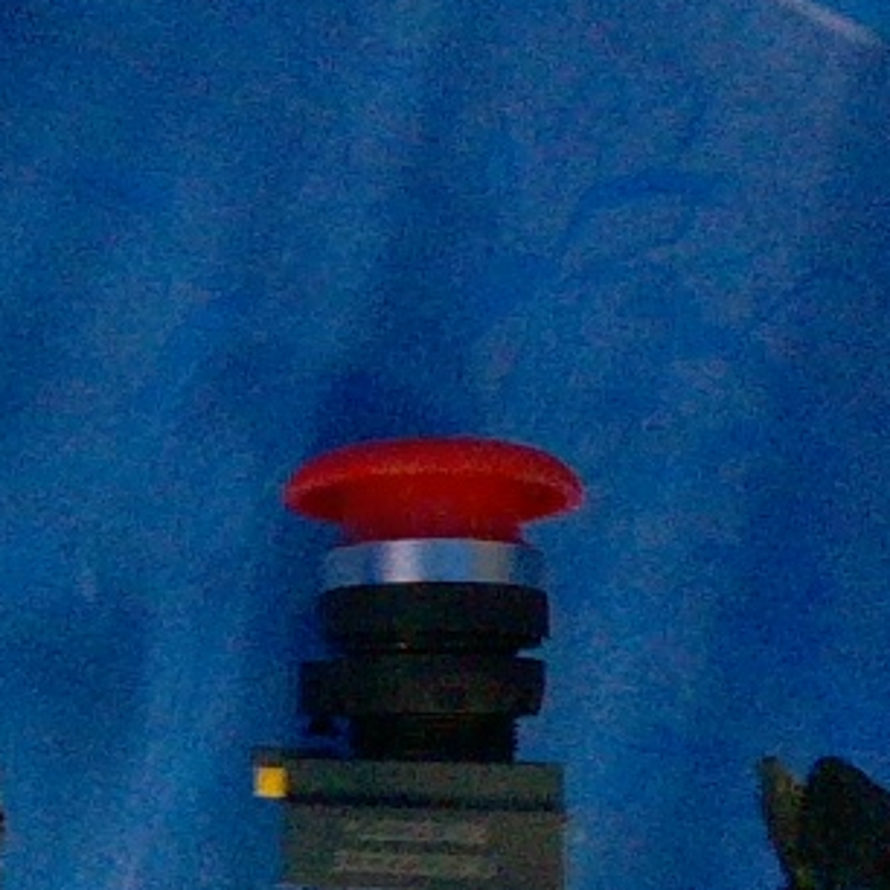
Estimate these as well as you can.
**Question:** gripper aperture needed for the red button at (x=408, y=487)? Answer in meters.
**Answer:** 0.013 m

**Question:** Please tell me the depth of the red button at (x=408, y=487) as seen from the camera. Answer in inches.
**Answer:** The red button at (x=408, y=487) sits about 6.1 in away.

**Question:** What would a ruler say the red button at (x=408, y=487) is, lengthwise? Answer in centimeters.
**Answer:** Probably 4.1 cm.

